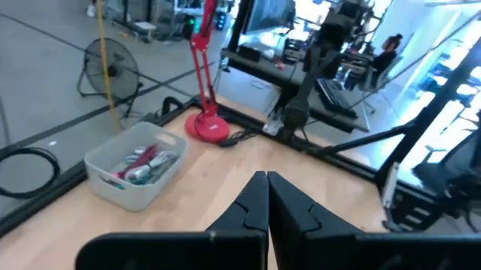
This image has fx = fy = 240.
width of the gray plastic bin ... 8 inches.
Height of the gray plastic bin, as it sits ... 3 inches.
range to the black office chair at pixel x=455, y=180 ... 32 inches.
